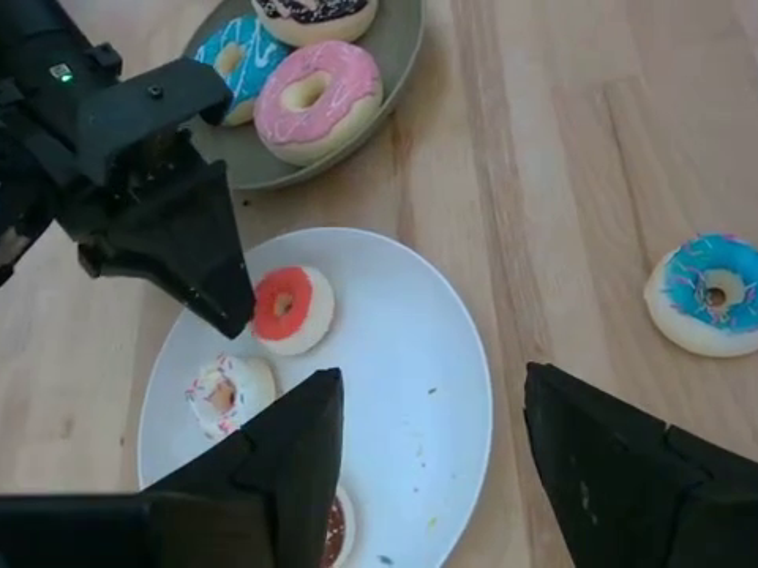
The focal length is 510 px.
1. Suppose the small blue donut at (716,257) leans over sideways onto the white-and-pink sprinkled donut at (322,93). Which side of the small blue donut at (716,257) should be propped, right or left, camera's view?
Left
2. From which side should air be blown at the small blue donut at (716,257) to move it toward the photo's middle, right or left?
Right
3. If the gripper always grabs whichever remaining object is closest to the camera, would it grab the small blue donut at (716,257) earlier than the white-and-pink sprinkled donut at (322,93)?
Yes
